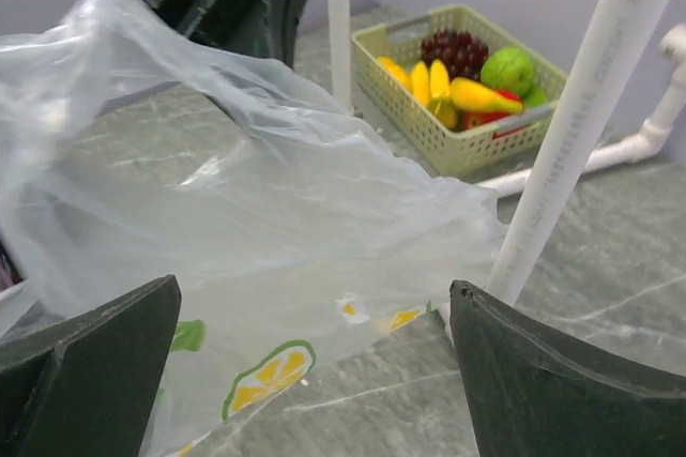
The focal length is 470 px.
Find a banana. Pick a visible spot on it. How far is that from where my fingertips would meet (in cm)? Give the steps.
Where the fingertips would meet: pixel (310, 290), depth: about 14.9 cm
Banana: pixel (475, 100), depth: about 58.3 cm
Ahead = object depth - fingertip depth = 58.3 - 14.9 = 43.4 cm
Right of the fingertips: about 19.1 cm
Down from the fingertips: about -18.5 cm
Distance = sqrt(ahead^2 + right^2 + down^2) = sqrt(43.4^2 + 19.1^2 + (-18.5)^2) = 50.9 cm
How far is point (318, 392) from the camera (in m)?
0.452
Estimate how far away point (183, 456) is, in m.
0.423
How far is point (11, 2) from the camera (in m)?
0.644
